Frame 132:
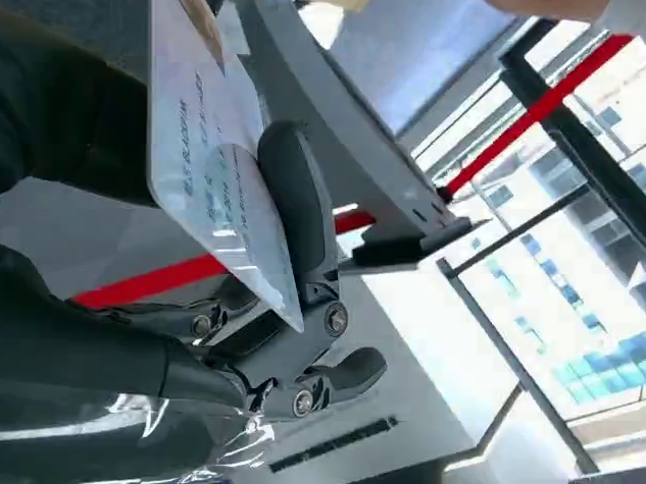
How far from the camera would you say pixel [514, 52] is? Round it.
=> The camera depth at pixel [514, 52] is 3.2 m.
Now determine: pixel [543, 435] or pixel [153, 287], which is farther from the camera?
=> Of pixel [543, 435] and pixel [153, 287], the one with the larger depth is pixel [543, 435].
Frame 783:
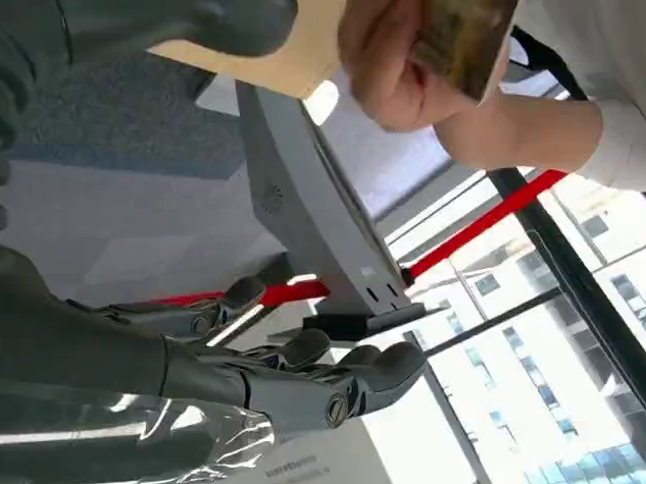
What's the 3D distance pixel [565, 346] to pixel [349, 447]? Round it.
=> The actual distance between pixel [565, 346] and pixel [349, 447] is close to 1.7 m.
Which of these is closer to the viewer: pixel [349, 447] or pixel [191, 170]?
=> Of pixel [349, 447] and pixel [191, 170], the one in front from the camera's view is pixel [191, 170].
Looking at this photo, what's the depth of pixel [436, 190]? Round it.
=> The depth of pixel [436, 190] is 3.4 m.
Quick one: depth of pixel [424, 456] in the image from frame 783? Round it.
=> The distance from the camera to pixel [424, 456] in the image from frame 783 comes out to 3.0 m.
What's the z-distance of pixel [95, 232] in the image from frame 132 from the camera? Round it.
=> The camera depth at pixel [95, 232] in the image from frame 132 is 2.1 m.
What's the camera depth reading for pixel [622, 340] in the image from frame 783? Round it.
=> In camera coordinates, pixel [622, 340] in the image from frame 783 has a depth of 2.7 m.
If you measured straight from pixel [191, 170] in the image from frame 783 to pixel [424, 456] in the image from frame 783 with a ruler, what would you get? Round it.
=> The straight-line distance between pixel [191, 170] in the image from frame 783 and pixel [424, 456] in the image from frame 783 is 2.5 m.
